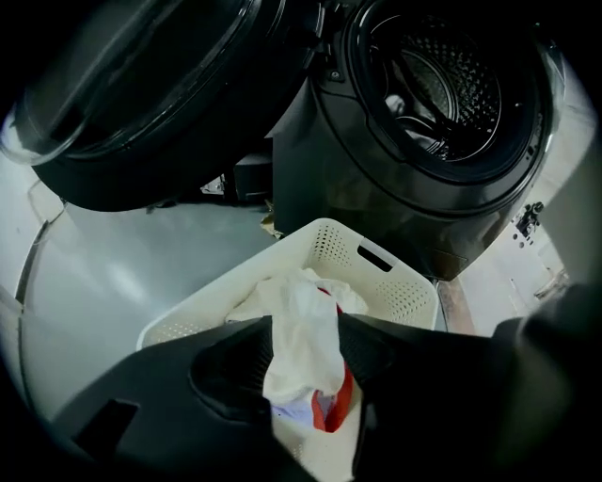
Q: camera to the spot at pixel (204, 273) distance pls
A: Approximately 330 mm.
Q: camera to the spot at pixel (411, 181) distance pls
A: Approximately 214 mm.
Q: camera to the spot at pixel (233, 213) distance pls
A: Approximately 509 mm.
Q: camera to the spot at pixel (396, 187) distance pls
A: Approximately 230 mm.
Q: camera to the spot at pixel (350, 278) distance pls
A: Approximately 278 mm.
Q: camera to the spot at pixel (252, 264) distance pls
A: Approximately 186 mm.
